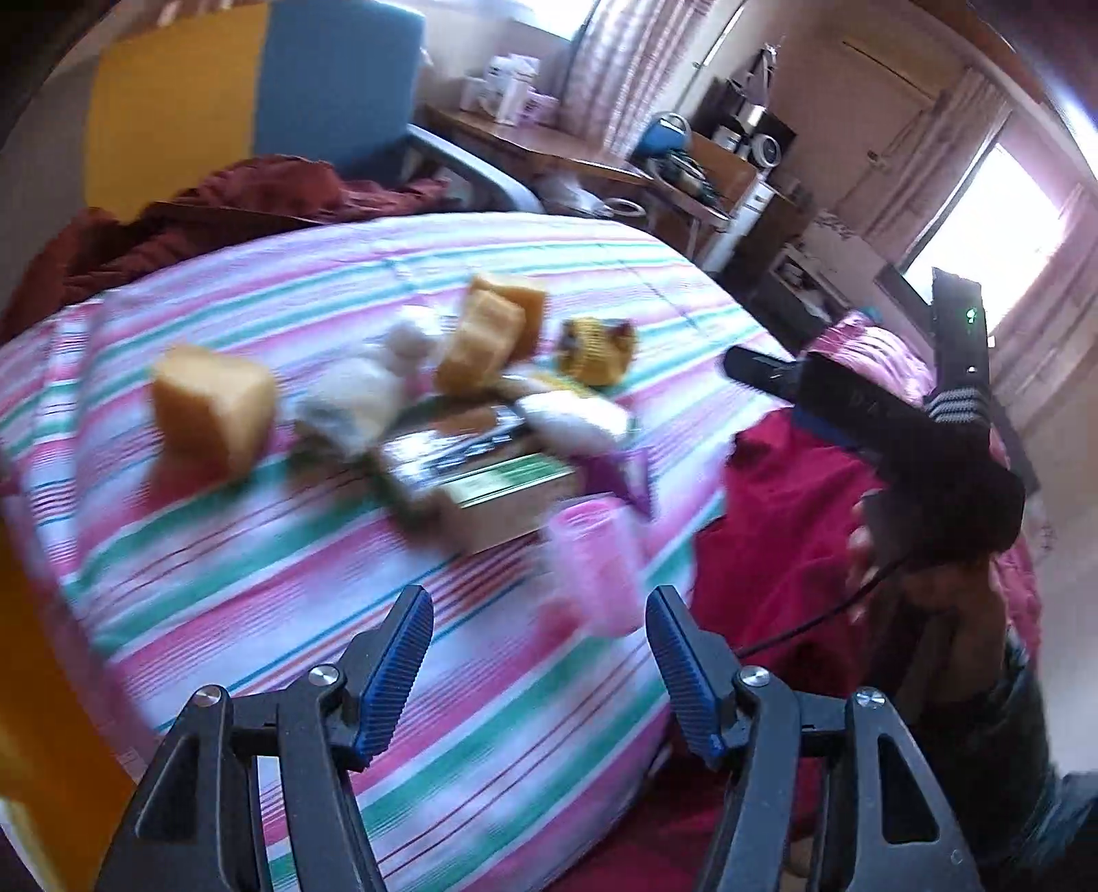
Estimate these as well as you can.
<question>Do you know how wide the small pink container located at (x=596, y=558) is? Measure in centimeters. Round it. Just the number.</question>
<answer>4</answer>
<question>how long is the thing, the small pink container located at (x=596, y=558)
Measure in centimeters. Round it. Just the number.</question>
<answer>7</answer>
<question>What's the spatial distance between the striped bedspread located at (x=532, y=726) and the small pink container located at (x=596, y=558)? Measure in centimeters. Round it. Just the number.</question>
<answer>9</answer>
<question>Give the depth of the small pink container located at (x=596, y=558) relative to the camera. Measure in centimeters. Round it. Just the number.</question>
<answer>19</answer>
